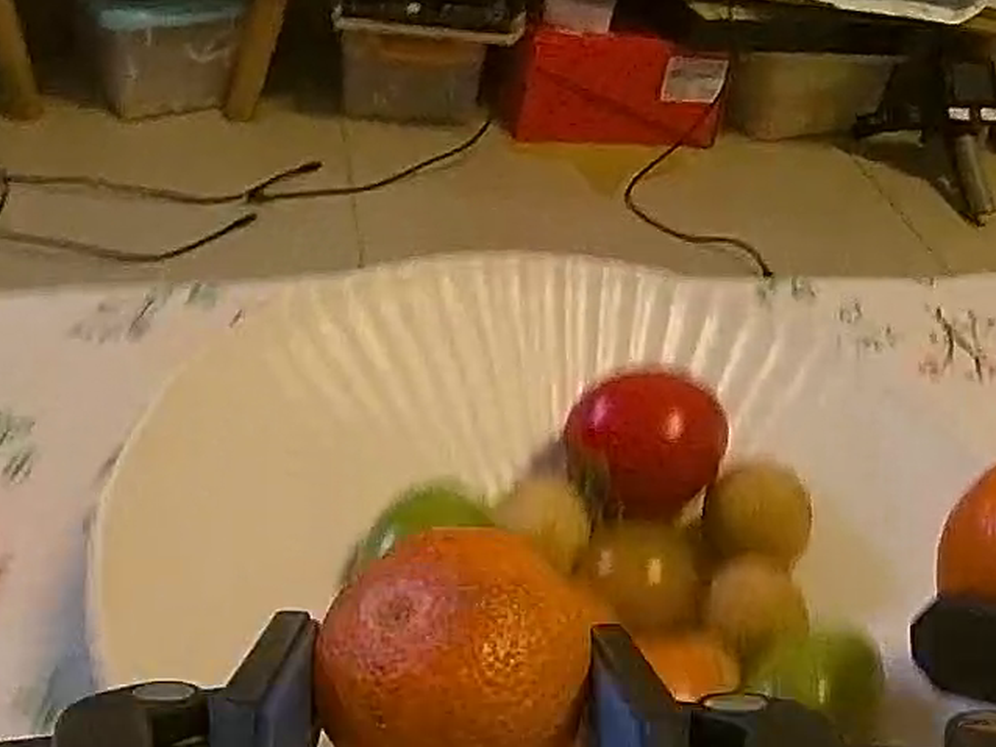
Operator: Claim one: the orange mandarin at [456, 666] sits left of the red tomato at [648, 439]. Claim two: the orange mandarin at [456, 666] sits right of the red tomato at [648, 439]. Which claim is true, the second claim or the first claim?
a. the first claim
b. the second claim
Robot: a
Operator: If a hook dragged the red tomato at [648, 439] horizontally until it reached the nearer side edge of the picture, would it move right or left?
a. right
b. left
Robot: a
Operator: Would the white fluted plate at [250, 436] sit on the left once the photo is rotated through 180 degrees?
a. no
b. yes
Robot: a
